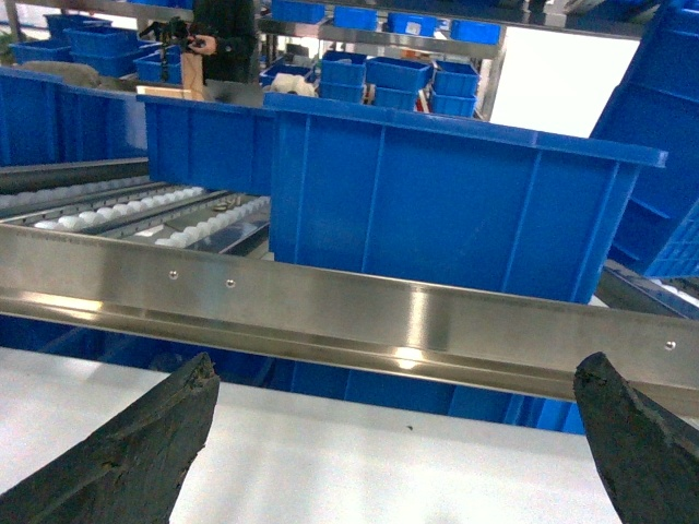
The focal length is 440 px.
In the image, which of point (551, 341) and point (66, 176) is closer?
point (551, 341)

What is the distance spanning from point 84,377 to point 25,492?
513 millimetres

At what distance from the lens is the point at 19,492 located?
0.063 metres

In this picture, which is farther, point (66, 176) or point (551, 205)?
point (66, 176)

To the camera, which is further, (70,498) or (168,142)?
(168,142)

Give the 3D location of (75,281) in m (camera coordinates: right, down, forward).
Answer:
(-0.277, 0.011, 0.432)

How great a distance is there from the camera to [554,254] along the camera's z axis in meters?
0.406

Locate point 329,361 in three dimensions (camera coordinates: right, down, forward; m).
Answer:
(-0.027, 0.089, 0.429)

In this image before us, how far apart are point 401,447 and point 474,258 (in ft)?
0.686

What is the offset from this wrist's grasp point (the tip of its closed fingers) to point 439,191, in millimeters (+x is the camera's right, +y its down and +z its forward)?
(65, -94, 293)

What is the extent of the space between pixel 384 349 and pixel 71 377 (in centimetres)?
35.6

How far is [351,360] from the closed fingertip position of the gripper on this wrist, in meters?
0.336

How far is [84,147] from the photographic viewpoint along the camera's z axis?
36.02 inches

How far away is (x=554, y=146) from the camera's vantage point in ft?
1.207

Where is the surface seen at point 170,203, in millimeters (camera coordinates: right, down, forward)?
(-329, -119, 777)

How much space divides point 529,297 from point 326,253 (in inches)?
7.51

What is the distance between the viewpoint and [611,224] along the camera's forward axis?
0.391 m

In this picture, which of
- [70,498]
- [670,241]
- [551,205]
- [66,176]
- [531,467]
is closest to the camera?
[70,498]

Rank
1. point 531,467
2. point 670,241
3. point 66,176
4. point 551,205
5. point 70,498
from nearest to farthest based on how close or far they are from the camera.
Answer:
point 70,498 → point 551,205 → point 531,467 → point 670,241 → point 66,176

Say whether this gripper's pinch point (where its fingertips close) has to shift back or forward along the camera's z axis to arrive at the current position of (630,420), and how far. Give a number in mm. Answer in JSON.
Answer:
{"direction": "back", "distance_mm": 20}

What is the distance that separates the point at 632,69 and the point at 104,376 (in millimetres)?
782

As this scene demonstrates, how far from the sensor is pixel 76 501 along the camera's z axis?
0.061m

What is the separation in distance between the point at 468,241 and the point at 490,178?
0.060m

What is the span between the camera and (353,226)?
1.349ft

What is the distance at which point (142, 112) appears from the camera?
1.003 m

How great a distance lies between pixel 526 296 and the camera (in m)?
0.396

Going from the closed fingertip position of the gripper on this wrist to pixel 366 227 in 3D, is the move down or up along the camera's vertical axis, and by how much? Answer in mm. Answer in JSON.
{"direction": "up", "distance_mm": 63}
